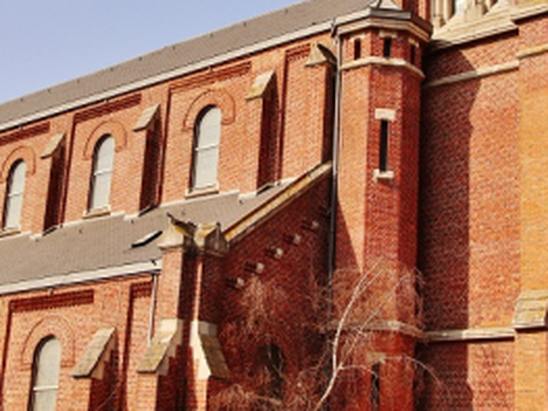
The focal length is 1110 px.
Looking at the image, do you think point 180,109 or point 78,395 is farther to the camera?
point 180,109

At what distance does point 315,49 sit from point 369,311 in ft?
22.5

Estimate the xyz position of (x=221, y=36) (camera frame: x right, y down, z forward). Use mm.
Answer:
(-1619, -5253, 34386)

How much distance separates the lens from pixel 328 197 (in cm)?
2590

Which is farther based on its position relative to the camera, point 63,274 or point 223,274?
point 63,274

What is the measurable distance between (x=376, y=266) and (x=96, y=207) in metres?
11.8

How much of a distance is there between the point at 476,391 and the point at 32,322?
11056 mm

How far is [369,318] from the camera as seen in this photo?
77.7 feet

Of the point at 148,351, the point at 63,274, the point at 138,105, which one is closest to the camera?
the point at 148,351

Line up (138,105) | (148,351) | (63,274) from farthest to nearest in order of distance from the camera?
(138,105)
(63,274)
(148,351)

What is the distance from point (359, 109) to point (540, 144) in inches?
166

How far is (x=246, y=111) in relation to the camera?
29.3 metres

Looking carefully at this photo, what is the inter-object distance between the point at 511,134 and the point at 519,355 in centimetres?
515

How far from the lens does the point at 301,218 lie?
25.1 meters

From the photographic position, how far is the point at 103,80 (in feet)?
125

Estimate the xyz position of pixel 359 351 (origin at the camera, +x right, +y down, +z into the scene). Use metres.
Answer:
(1.77, 3.00, 23.46)

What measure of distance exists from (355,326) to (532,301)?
369cm

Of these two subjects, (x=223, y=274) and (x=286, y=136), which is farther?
(x=286, y=136)

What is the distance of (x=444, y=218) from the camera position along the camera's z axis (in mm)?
25810

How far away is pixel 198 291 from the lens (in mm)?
22912

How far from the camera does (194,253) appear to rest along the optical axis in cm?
2304

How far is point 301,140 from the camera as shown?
27.2 metres

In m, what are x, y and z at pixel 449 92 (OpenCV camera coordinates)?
(4.20, -2.70, 26.65)
